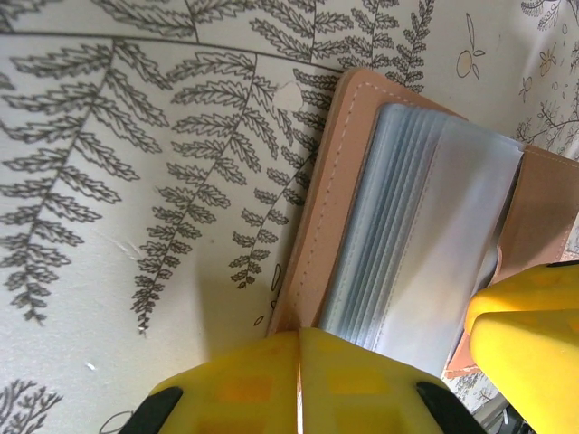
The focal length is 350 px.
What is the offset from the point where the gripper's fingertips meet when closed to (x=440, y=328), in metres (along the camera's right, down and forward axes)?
(0.050, 0.005, 0.030)

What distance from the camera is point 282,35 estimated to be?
0.067 m

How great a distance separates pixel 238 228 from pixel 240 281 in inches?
0.52

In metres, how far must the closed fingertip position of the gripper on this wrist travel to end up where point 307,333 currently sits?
0.010

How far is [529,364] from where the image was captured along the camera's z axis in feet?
0.310

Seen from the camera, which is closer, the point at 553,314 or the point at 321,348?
the point at 321,348

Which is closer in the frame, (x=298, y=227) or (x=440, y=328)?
(x=298, y=227)

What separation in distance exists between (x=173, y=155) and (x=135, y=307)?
0.030m

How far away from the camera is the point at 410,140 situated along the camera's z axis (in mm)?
86

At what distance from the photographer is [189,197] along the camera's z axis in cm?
6.6

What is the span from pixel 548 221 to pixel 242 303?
15.8 cm

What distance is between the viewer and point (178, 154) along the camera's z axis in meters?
0.062

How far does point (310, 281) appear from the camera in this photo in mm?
88

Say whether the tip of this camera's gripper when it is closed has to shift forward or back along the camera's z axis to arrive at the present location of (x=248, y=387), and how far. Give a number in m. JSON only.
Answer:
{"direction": "back", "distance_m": 0.029}

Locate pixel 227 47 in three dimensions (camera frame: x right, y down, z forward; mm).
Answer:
(-11, -30, 62)

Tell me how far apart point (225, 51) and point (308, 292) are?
0.057 m

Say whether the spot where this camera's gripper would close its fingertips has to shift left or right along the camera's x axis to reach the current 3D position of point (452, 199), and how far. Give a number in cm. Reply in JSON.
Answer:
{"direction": "right", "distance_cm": 4.5}

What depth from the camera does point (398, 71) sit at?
91 millimetres

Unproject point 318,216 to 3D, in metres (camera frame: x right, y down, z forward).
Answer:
(0.006, 0.000, 0.083)

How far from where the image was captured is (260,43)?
6.5 centimetres

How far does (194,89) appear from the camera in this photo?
61 millimetres

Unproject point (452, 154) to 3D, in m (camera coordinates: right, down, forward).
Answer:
(0.043, -0.017, 0.094)

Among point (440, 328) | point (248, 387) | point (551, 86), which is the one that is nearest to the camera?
point (248, 387)

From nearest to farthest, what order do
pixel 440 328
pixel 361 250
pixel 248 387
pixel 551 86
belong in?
pixel 248 387
pixel 361 250
pixel 440 328
pixel 551 86

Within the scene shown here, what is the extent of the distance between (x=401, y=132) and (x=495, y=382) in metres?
0.080

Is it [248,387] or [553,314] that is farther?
[553,314]
